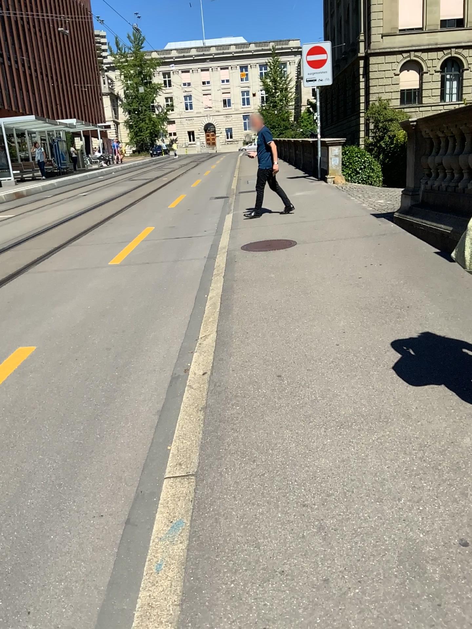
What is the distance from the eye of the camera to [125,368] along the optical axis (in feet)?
12.2

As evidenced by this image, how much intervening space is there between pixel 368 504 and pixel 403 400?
2.74ft

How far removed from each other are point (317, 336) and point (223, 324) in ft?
2.54

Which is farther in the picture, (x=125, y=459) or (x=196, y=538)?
(x=125, y=459)

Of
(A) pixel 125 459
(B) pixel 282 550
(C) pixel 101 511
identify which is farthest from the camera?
(A) pixel 125 459

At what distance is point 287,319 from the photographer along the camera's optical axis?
4.01m

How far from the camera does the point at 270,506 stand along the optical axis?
206 centimetres

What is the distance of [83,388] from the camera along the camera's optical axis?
3.47 metres

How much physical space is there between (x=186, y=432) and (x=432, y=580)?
1.35 metres

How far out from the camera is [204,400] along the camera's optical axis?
2957mm

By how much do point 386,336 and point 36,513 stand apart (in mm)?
2395

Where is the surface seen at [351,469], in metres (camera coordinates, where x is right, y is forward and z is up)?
(0.48, 2.21, -0.66)

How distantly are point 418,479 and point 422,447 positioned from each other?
0.23 m

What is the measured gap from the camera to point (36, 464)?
2662 millimetres

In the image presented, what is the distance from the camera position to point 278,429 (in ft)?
8.43

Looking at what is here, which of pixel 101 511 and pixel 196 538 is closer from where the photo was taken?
pixel 196 538

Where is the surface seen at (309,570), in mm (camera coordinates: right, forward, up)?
(241, 1739, -853)

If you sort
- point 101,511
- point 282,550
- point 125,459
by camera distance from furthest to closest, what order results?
1. point 125,459
2. point 101,511
3. point 282,550

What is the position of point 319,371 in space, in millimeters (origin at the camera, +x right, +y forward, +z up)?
(495, 3145, -350)

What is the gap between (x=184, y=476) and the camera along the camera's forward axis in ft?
7.62

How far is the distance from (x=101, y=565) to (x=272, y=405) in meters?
1.18

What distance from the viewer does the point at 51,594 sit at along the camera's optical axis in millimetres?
1865
